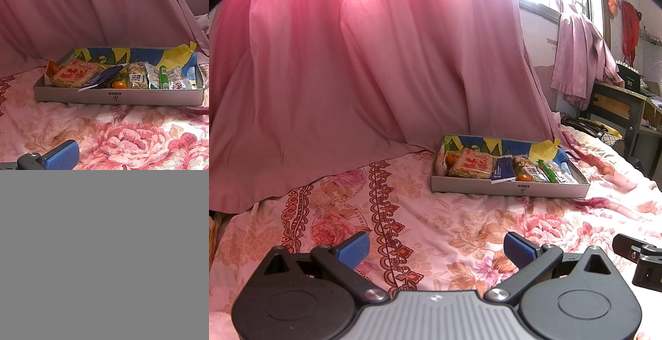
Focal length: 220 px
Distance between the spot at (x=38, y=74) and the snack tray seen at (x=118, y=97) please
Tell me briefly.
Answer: Roughly 270 mm.
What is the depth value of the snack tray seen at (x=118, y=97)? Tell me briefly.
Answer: The snack tray seen at (x=118, y=97) sits about 413 mm away.
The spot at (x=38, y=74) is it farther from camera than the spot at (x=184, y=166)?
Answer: yes
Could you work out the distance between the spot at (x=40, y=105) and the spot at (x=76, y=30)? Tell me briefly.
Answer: I'd say 323 mm.
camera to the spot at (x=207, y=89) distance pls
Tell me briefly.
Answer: About 455 mm from the camera.
